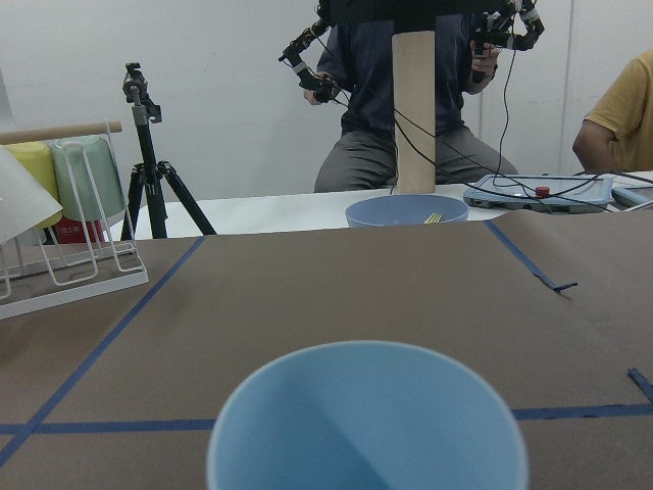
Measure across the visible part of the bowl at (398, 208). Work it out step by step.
True size: about 19.8 cm
Edges: (345, 212), (466, 205)
Apparent size = sqrt((466 - 345)^2 + (212 - 205)^2) = 121 px
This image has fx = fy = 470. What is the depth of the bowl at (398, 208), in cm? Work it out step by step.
Distance = focal length * true size / apparent size = 470 * 19.8 / 121 = 76.9 cm
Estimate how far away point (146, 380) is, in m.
0.35
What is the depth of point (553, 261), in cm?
50.6
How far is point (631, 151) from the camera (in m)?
1.51
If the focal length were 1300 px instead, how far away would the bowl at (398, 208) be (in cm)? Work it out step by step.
Distance = focal length * true size / apparent size = 1300 * 19.8 / 121 = 212.7 cm
